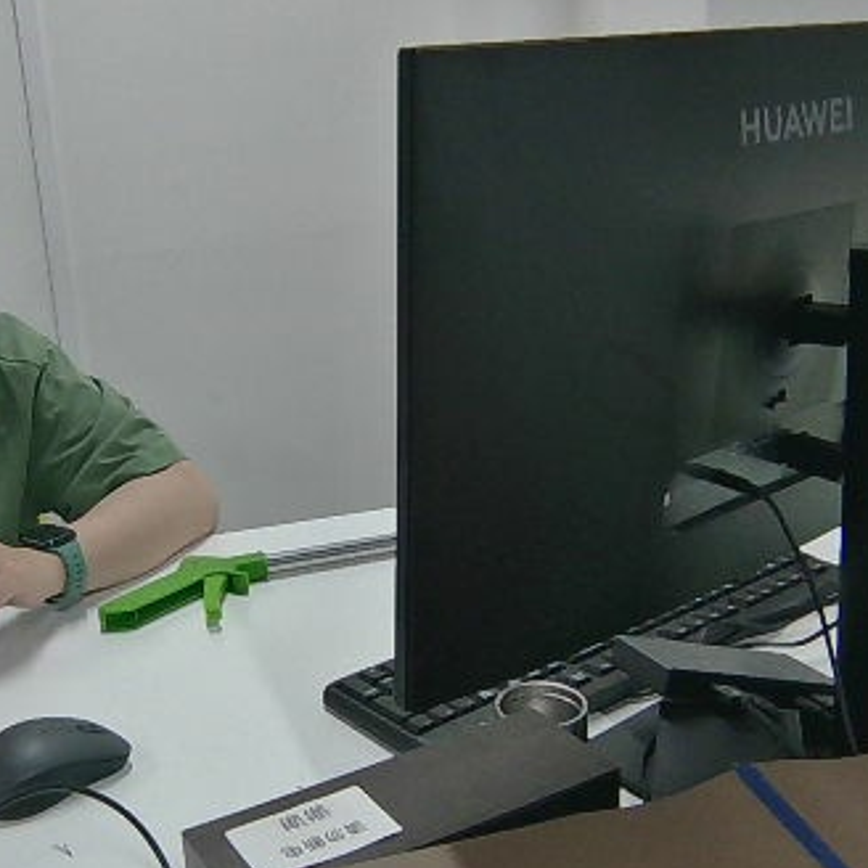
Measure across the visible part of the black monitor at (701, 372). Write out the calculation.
True size ≈ 31.3 cm
Opposite edges: (700, 593), (704, 32)
Size in pixels = sqrt((704 - 700)^2 + (593 - 32)^2) = 561 px
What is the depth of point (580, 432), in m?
0.613
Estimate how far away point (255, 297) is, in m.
2.424
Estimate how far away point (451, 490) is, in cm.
57.4
